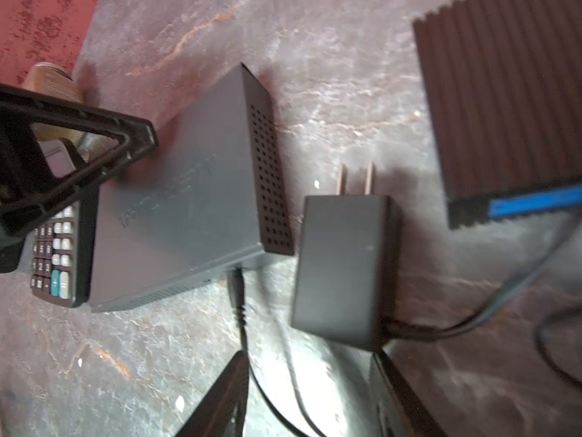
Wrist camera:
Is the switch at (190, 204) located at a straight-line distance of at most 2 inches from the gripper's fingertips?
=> nope
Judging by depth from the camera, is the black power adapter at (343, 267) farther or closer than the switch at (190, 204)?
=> closer
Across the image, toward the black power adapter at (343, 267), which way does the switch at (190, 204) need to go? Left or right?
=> right
